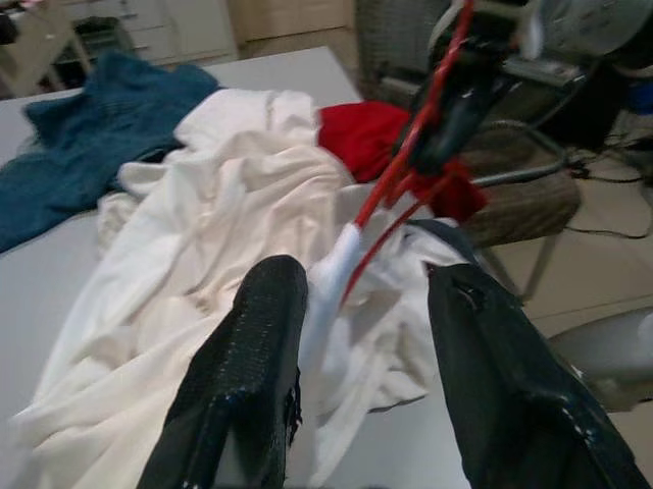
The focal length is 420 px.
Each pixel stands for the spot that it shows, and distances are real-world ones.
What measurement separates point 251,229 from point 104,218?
18.6cm

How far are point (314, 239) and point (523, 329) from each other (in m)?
0.27

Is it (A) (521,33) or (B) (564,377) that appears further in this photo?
(A) (521,33)

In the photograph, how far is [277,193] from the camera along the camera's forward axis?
1.128 ft

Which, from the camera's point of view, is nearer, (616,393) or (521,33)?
(521,33)

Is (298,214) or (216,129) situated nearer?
(298,214)

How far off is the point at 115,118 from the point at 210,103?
0.617 ft

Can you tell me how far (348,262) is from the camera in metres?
0.14

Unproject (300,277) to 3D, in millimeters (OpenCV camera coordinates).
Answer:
(-6, 7, 89)

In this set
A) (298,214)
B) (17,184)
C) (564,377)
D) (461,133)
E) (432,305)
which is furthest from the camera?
(17,184)

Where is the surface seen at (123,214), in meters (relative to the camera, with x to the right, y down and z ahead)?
(-0.201, -0.030, 0.403)

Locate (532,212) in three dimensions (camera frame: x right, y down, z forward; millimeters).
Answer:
(478, -77, 961)

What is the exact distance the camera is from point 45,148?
1.865 ft

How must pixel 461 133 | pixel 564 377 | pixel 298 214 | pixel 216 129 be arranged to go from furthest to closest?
pixel 216 129 > pixel 298 214 > pixel 461 133 > pixel 564 377

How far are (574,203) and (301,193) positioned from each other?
2.824 ft

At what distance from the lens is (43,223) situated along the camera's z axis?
0.45 meters

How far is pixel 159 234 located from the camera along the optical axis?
1.048 feet

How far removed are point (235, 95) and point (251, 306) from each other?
0.41 m

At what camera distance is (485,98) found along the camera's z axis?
0.23m

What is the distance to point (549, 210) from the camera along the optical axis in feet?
3.17

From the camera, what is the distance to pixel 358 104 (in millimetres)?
534

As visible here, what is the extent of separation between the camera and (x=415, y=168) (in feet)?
0.71

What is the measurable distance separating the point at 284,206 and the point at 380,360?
0.14 meters
